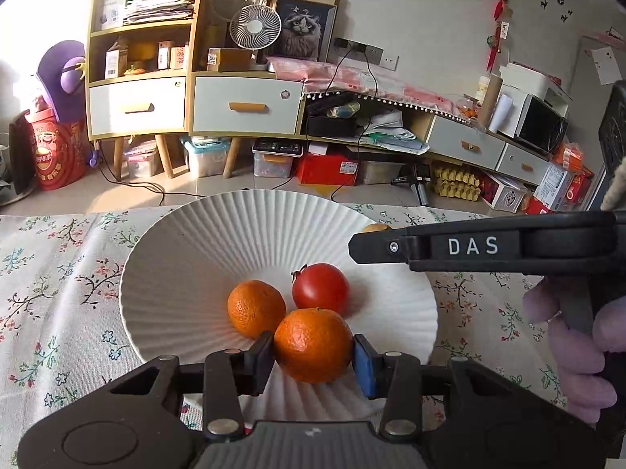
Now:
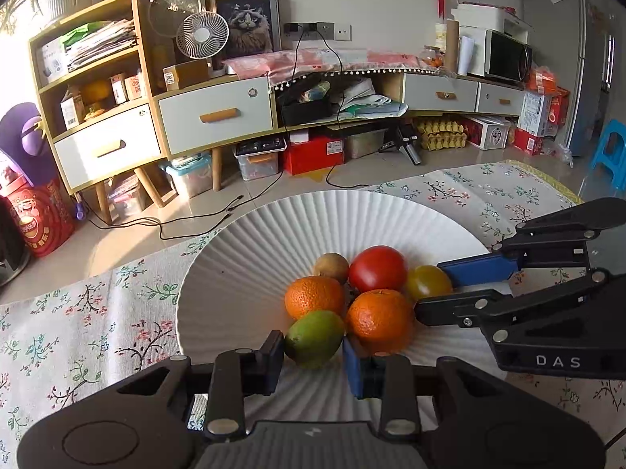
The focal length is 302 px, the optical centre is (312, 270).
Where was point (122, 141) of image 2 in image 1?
[152, 104]
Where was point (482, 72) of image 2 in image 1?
[512, 134]
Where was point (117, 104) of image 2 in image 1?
[158, 68]
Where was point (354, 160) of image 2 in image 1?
[364, 186]
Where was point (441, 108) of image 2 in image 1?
[462, 158]
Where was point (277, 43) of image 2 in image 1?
[324, 54]
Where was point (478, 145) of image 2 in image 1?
[489, 203]
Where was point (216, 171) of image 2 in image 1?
[230, 158]
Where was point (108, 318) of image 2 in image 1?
[80, 250]
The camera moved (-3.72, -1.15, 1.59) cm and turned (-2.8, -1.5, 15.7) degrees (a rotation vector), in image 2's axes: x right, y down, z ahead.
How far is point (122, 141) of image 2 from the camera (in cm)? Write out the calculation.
In image 1: (152, 104)
Lens distortion: too large to triangulate
Estimated depth ≈ 74.7 cm
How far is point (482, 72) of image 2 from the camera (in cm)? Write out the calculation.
In image 1: (512, 134)
Lens distortion: too large to triangulate
Estimated depth ≈ 101.0 cm
